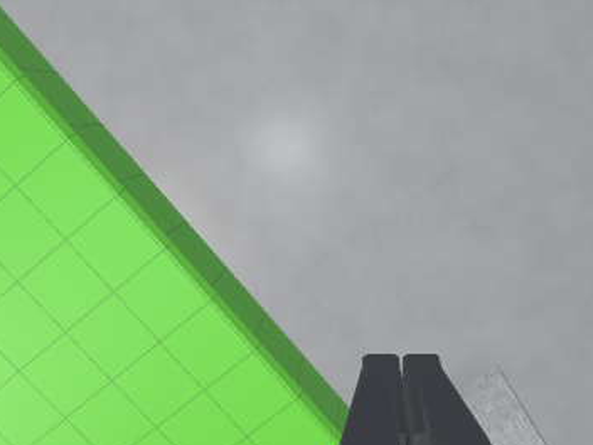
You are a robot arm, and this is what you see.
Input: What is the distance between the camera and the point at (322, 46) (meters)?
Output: 0.931 m
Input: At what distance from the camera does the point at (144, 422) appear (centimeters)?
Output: 19.8 cm
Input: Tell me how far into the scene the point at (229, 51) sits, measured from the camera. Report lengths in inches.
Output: 37.1 in
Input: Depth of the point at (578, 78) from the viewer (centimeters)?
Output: 90.8 cm
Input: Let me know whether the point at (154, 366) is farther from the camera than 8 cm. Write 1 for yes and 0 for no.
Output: 1
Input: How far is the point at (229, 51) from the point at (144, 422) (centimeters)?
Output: 80.5 cm
